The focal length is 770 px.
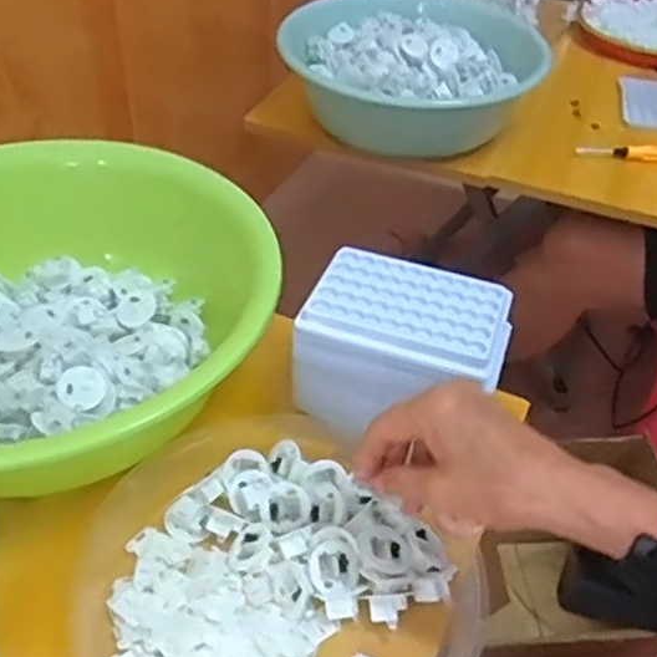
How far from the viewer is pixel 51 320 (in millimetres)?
609

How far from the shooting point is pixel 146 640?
438 millimetres

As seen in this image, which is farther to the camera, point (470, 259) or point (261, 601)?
point (470, 259)

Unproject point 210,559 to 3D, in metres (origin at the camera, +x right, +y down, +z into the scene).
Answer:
(-0.074, 0.145, 0.480)

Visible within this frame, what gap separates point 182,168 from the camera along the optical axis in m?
0.613

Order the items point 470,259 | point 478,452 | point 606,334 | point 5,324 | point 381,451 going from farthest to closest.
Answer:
1. point 606,334
2. point 470,259
3. point 5,324
4. point 381,451
5. point 478,452

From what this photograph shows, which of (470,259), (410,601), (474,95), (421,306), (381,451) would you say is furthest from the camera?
(470,259)

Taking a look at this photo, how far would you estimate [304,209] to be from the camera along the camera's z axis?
1.440 metres

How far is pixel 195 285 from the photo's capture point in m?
0.659

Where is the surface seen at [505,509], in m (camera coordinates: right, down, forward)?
(0.086, 0.088, 0.369)

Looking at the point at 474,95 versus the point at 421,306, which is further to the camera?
the point at 474,95

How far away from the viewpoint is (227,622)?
44.3cm

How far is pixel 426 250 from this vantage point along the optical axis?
4.886 ft

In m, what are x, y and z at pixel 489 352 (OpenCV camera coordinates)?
(0.101, 0.015, 0.480)

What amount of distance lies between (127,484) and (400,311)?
8.68 inches

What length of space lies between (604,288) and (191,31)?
75.1 centimetres

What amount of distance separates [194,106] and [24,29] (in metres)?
0.416

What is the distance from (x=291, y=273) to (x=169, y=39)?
47.8 cm

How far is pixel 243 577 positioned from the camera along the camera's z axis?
474 millimetres

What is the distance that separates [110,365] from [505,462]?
33.0 cm

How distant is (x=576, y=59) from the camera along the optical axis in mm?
1061

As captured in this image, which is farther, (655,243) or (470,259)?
(470,259)

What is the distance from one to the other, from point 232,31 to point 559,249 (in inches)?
26.98
